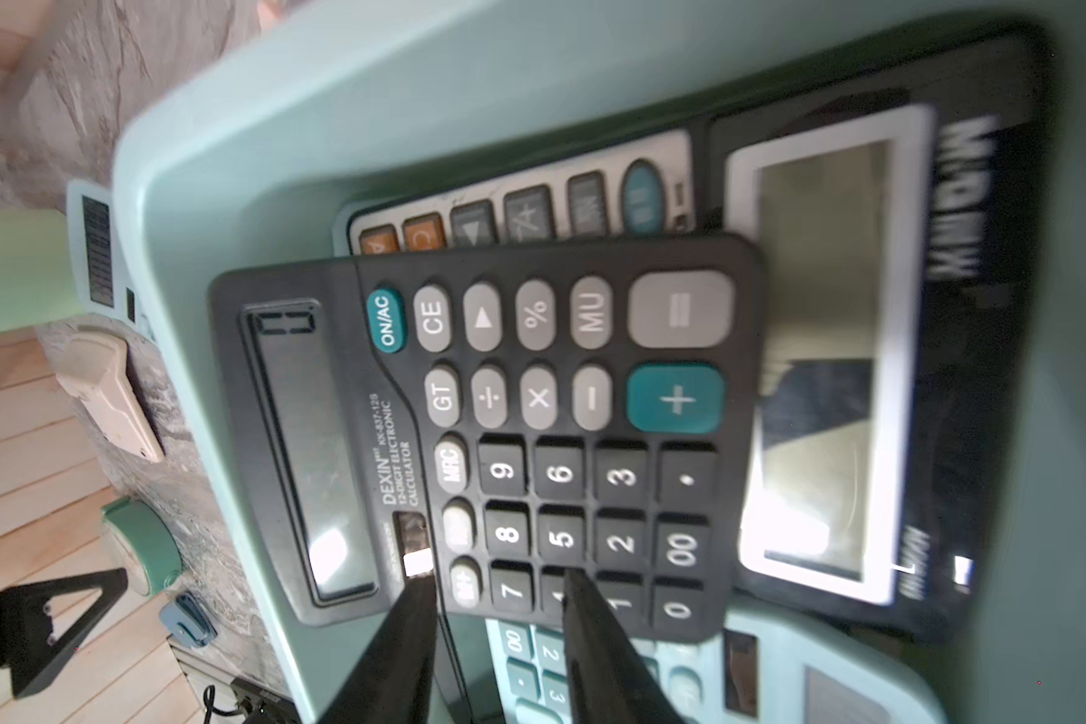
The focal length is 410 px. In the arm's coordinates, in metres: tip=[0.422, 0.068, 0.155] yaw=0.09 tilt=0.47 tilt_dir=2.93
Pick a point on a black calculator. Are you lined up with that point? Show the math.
Black calculator: at (543, 434)
Going straight down, the gripper lands at: (553, 512)
Offset right in the picture ≈ -0.004 m
Offset up in the picture ≈ 0.022 m
Picture right, in the arm's axes = (cos(yaw), sin(yaw)) = (cos(0.09), sin(0.09)) = (0.996, 0.090)
Picture up, in the arm's axes = (-sin(yaw), cos(yaw)) = (-0.090, 0.996)
Move = offset right * picture right + offset up * picture up = -0.004 * (0.996, 0.090) + 0.022 * (-0.090, 0.996) = (-0.006, 0.022) m
New position = tip + move = (0.422, 0.068) + (-0.006, 0.022) = (0.416, 0.090) m
Distance to move = sqrt((-0.006)^2 + 0.022^2) = 0.023 m
Lined up (within 0.02 m)? 0.023 >= 0.02, so no
